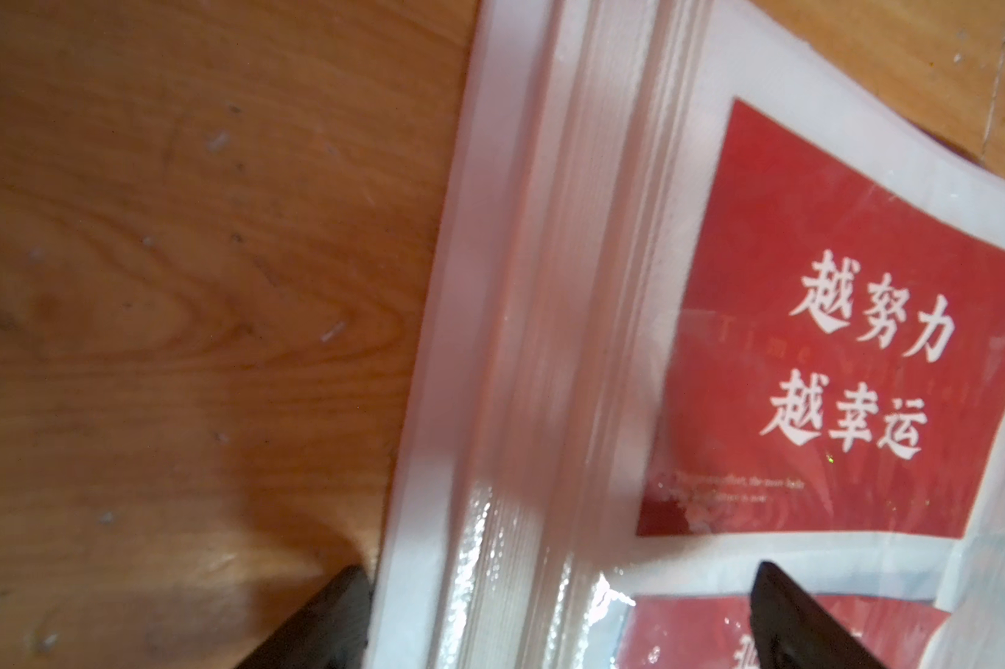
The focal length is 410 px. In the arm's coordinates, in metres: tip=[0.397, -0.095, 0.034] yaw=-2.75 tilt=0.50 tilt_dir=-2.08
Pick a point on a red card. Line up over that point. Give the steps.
Red card: pixel (857, 320)
Spot straight below the gripper: (536, 560)
Gap right in the image ≈ 0.098 m
Gap up in the image ≈ 0.055 m
Image right, in the arm's axes = (cos(yaw), sin(yaw)) = (cos(-2.75), sin(-2.75)) = (-0.924, -0.382)
Image up, in the arm's axes = (-sin(yaw), cos(yaw)) = (0.382, -0.924)
Move = gap right * image right + gap up * image up = 0.098 * (-0.924, -0.382) + 0.055 * (0.382, -0.924) = (-0.070, -0.088) m
New position = tip + move = (0.397, -0.095) + (-0.070, -0.088) = (0.327, -0.183) m
Length of the move = sqrt((-0.070)^2 + (-0.088)^2) = 0.112 m
Lined up before the move (within 0.02 m)? 0.112 >= 0.02, so no
